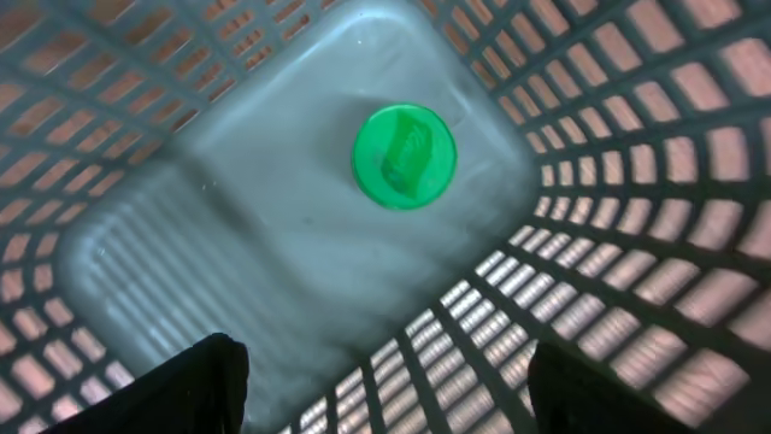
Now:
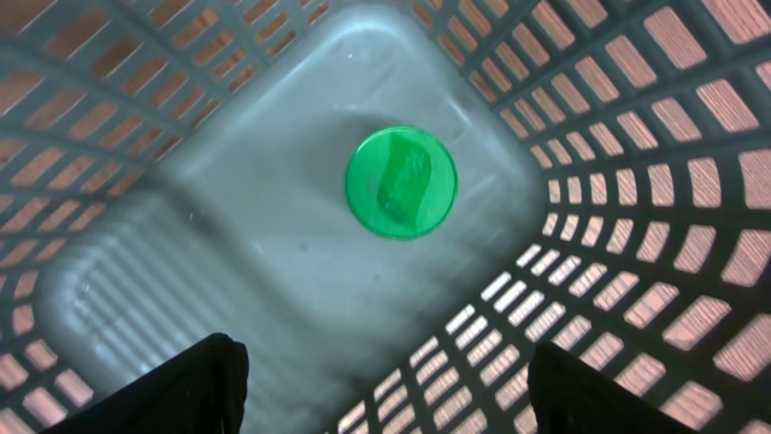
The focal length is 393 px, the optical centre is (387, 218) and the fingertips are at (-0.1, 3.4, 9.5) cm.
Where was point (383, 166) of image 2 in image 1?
[389, 140]
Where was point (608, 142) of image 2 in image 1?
[597, 126]
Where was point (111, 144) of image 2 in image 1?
[135, 112]
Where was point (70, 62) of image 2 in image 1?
[110, 28]
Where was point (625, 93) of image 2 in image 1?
[612, 77]
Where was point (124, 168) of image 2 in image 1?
[144, 137]
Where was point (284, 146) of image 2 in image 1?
[294, 125]
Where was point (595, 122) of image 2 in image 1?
[586, 106]
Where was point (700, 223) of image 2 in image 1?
[679, 199]
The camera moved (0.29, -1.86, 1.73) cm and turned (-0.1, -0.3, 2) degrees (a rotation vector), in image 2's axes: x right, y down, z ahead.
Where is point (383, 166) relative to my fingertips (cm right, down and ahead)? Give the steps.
In image 1: (389, 140)
Lens distortion: small
With the camera's turn undone = (389, 140) rotated by (0.1, 0.3, -2) degrees = (388, 139)
Disparity in y = 139 - 166 = -27 px
Pixels from centre = 139 - 218 = -79 px
Depth = (focal length * move down - pixels from centre * move ahead) / disparity = (393 * (-1.86) - (-79) * 1.73) / (-27) = (-730.98 - (-136.67)) / (-27) = -594.31 / (-27) = 22.0 cm
Right of the camera = (x - centre x) * depth / focal length = (383 - 387) * 22.0 / 393 = -0.2 cm
Down from the camera = (y - centre y) * depth / focal length = (166 - 218) * 22.0 / 393 = -2.9 cm
From the fingertips = (right, down, depth) - fingertips = (-0.2, -2.9, 22.0) - (-0.1, 3.4, 9.5) = (-0.1, -6.3, 12.5) cm
Between the fingers? no
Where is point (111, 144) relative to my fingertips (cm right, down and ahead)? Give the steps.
In image 1: (135, 112)
Lens distortion: small
With the camera's turn undone = (135, 112) rotated by (0.1, 0.3, -2) degrees = (134, 120)
Disparity in y = 120 - 144 = -24 px
Pixels from centre = 120 - 218 = -98 px
Depth = (focal length * move down - pixels from centre * move ahead) / disparity = (393 * (-1.86) - (-98) * 1.73) / (-24) = (-730.98 - (-169.54)) / (-24) = -561.44 / (-24) = 23.4 cm
Right of the camera ≈ -16.6 cm
Down from the camera ≈ -4.5 cm
From the fingertips = (right, down, depth) - fingertips = (-16.6, -4.5, 23.4) - (-0.1, 3.4, 9.5) = (-16.5, -7.9, 13.9) cm
Between the fingers? no
